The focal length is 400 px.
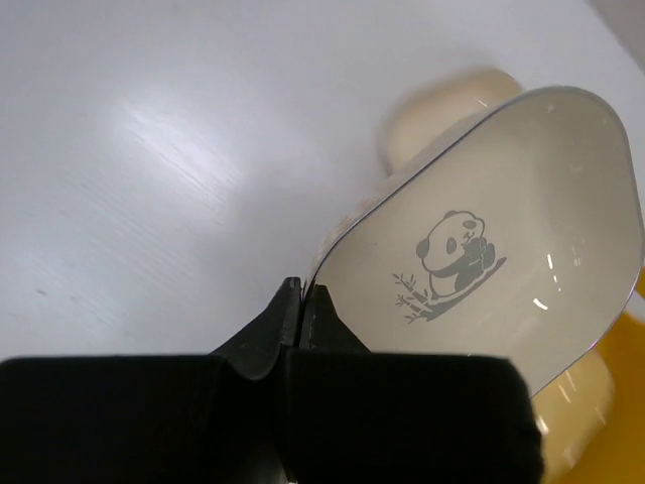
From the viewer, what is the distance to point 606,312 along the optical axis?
0.644 ft

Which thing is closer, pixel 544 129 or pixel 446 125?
pixel 544 129

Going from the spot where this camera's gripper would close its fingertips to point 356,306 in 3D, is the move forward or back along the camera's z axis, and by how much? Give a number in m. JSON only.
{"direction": "forward", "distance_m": 0.030}

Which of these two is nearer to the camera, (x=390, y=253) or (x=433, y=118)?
(x=390, y=253)

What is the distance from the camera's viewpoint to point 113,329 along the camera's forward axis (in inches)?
13.23

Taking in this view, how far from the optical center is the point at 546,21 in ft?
1.23

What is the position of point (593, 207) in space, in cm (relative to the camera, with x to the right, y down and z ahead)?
(13.2, -1.9, 19.1)

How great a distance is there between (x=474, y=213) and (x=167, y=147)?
25.2cm

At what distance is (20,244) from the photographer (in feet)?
1.03

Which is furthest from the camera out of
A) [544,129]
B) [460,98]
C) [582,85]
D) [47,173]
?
[582,85]

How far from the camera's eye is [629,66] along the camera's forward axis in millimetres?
396

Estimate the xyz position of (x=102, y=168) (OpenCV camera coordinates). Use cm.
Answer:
(-17.9, -6.2, 31.9)

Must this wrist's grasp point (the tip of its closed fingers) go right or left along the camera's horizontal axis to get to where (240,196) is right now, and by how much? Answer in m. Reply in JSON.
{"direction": "left", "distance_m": 0.065}

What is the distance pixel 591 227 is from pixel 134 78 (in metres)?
0.33

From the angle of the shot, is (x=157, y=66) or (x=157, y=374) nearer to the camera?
(x=157, y=374)

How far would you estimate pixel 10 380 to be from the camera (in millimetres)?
33

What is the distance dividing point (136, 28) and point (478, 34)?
0.30 meters

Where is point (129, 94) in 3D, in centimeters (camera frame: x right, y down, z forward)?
(-15.6, -12.2, 31.6)

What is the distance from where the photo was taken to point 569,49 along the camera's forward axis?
1.254 ft

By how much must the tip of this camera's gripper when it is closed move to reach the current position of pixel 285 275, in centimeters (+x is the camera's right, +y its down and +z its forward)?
(-2.7, 1.0, 20.8)

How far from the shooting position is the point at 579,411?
37.1 centimetres

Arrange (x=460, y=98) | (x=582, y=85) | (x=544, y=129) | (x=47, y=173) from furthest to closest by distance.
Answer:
(x=582, y=85) > (x=460, y=98) > (x=47, y=173) > (x=544, y=129)

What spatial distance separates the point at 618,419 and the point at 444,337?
311 millimetres

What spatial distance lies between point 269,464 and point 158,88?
0.32 m

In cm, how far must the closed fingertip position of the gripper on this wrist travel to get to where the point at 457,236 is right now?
8.4

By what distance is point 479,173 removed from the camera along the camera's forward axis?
7.28 inches

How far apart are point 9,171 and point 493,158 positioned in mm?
349
